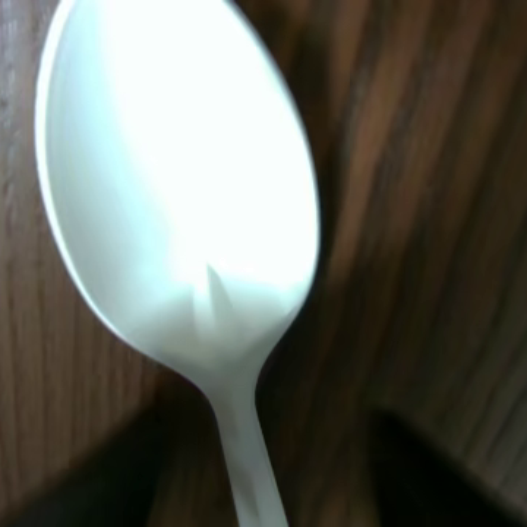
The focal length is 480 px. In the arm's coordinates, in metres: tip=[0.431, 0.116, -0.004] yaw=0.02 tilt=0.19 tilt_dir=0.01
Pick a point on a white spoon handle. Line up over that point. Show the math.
White spoon handle: pixel (248, 470)
Spot straight below the gripper: (254, 424)
Offset right in the picture ≈ -0.001 m
Offset up in the picture ≈ -0.014 m
Picture right, in the arm's axes = (cos(yaw), sin(yaw)) = (cos(0.02), sin(0.02)) = (1.000, 0.020)
Picture up, in the arm's axes = (-sin(yaw), cos(yaw)) = (-0.020, 1.000)
Move = offset right * picture right + offset up * picture up = -0.001 * (1.000, 0.020) + (-0.014) * (-0.020, 1.000) = (-0.001, -0.014) m
Target = tip + move = (0.431, 0.116) + (-0.001, -0.014) = (0.430, 0.102) m
Distance to move = sqrt((-0.001)^2 + (-0.014)^2) = 0.014 m
Lined up before moving (within 0.02 m)? 0.014 < 0.02, so yes
